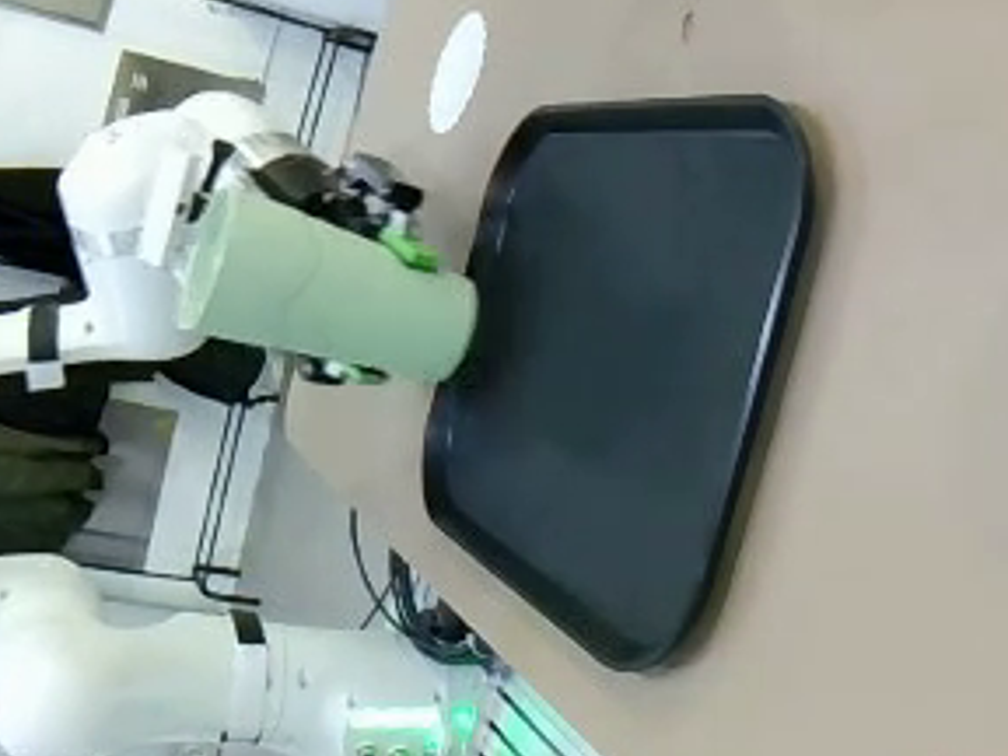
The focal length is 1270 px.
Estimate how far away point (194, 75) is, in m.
4.167
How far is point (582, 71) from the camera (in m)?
0.737
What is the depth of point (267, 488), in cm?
451.9
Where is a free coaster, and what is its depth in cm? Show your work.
Pixel: (456, 68)
Edge pixels: (436, 132), (476, 13)
Apparent span = √((476 - 436)² + (132 - 13)²) = 126 px
True span ≈ 9.7 cm
Distance from the camera = focal length × true span / apparent span = 1270 × 9.7 / 126 = 97.8 cm
